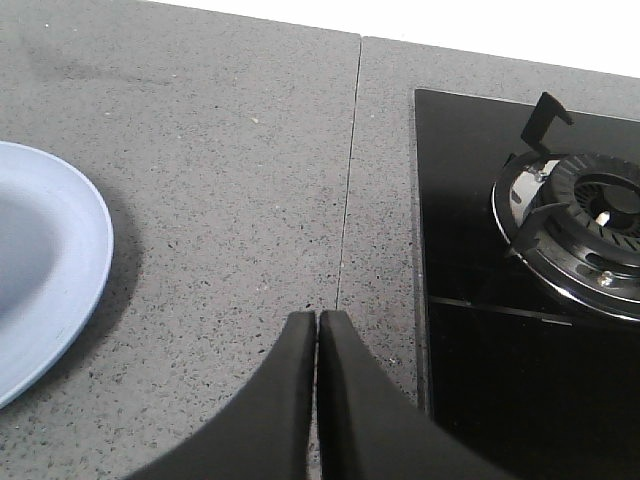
Q: Is point (328, 372) nearer to the camera than point (441, 73), or the other way round?
A: point (328, 372)
Q: How far away does point (171, 170) sit from the point where this was shot? [cm]
A: 40.2 centimeters
Q: Relative to the camera, is point (321, 398) farther off than point (251, 257)?
A: no
Q: How far does point (100, 384) lie from the point of view of this shot? [cm]
A: 28.4 centimeters
Q: How far back from the lens is point (394, 139)? [cm]
A: 46.3 centimeters
